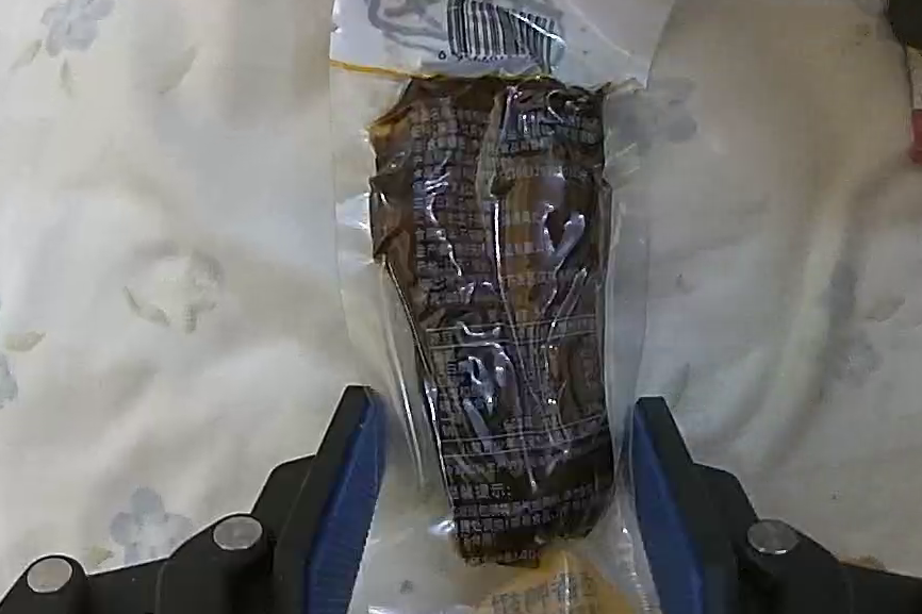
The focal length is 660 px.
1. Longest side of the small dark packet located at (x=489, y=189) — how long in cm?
8.7
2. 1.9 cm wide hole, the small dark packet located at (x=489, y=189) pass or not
no
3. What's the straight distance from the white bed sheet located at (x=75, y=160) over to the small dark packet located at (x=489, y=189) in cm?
9.9
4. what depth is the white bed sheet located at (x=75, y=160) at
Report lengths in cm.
12.9
